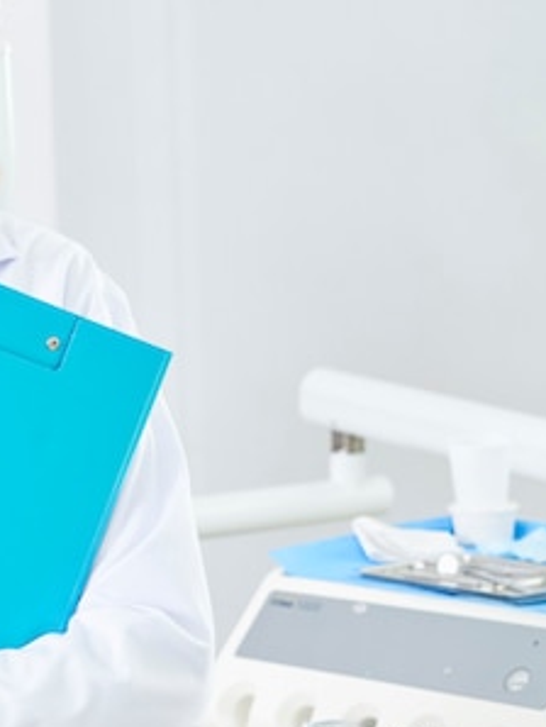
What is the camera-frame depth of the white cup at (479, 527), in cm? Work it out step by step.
Edges: (451, 518), (517, 518)
Actual size across the view ≈ 7.6 cm
Size in the image = 517 − 451 = 66 px
Focal length ≈ 2000 px
Distance = focal length × actual size ÷ size in the image = 2000 × 7.6 ÷ 66 = 230.3 cm
